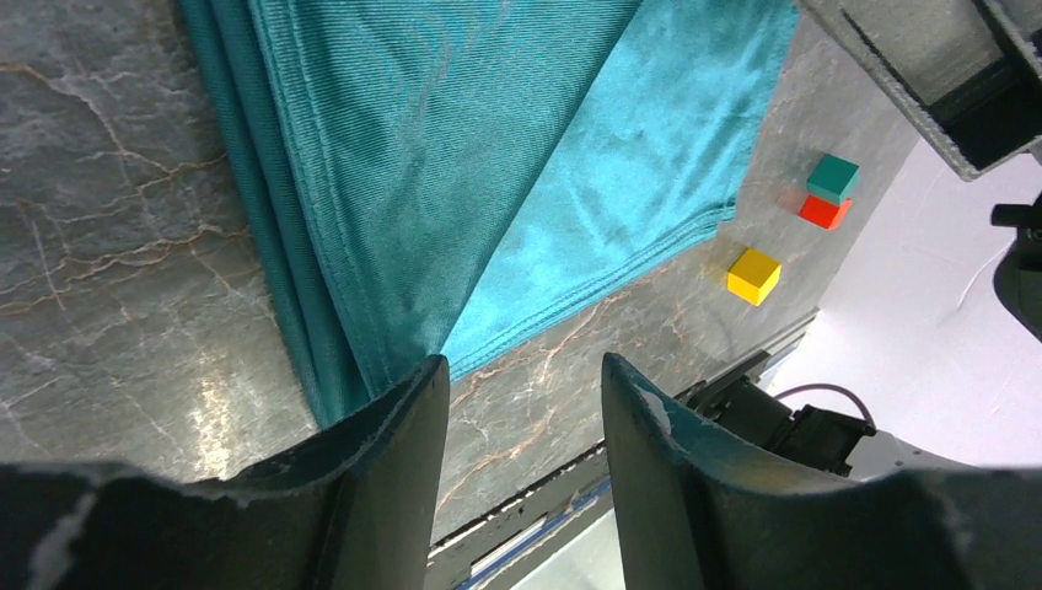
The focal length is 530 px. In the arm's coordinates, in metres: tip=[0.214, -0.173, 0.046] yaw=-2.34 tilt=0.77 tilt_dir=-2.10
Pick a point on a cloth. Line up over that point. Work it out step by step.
Cloth: pixel (476, 172)
Going straight down, the gripper lands at: (444, 301)
Error right in the image ≈ 0.015 m
Error up in the image ≈ 0.040 m
Image right, in the arm's axes = (cos(yaw), sin(yaw)) = (cos(-2.34), sin(-2.34)) = (-0.696, -0.718)
Image up, in the arm's axes = (-sin(yaw), cos(yaw)) = (0.718, -0.696)
Move = error right · image right + error up · image up = 0.015 · (-0.696, -0.718) + 0.040 · (0.718, -0.696) = (0.018, -0.039) m
Target = tip + move = (0.214, -0.173) + (0.018, -0.039) = (0.232, -0.212) m
Distance to move = √(0.018² + (-0.039)²) = 0.043 m
Lined up already (within 0.02 m)? 0.043 ≥ 0.02, so no
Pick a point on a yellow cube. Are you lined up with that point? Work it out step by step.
Yellow cube: pixel (753, 275)
Going straight down, the gripper lands at: (444, 301)
Error right in the image ≈ 0.242 m
Error up in the image ≈ -0.119 m, ignoring height (the point only appears above the landing spot because of the viewpoint)
Image right, in the arm's axes = (cos(yaw), sin(yaw)) = (cos(-2.34), sin(-2.34)) = (-0.696, -0.718)
Image up, in the arm's axes = (-sin(yaw), cos(yaw)) = (0.718, -0.696)
Move = error right · image right + error up · image up = 0.242 · (-0.696, -0.718) + (-0.119) · (0.718, -0.696) = (-0.254, -0.091) m
Target = tip + move = (0.214, -0.173) + (-0.254, -0.091) = (-0.040, -0.264) m
Distance to move = √((-0.254)² + (-0.091)²) = 0.270 m
Lined up (within 0.02 m)? 0.270 ≥ 0.02, so no
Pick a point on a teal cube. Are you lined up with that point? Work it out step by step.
Teal cube: pixel (837, 172)
Going straight down, the gripper lands at: (444, 301)
Error right in the image ≈ 0.338 m
Error up in the image ≈ -0.074 m, ignoring height (the point only appears above the landing spot because of the viewpoint)
Image right, in the arm's axes = (cos(yaw), sin(yaw)) = (cos(-2.34), sin(-2.34)) = (-0.696, -0.718)
Image up, in the arm's axes = (-sin(yaw), cos(yaw)) = (0.718, -0.696)
Move = error right · image right + error up · image up = 0.338 · (-0.696, -0.718) + (-0.074) · (0.718, -0.696) = (-0.288, -0.191) m
Target = tip + move = (0.214, -0.173) + (-0.288, -0.191) = (-0.074, -0.364) m
Distance to move = √((-0.288)² + (-0.191)²) = 0.346 m
Lined up (within 0.02 m)? 0.346 ≥ 0.02, so no
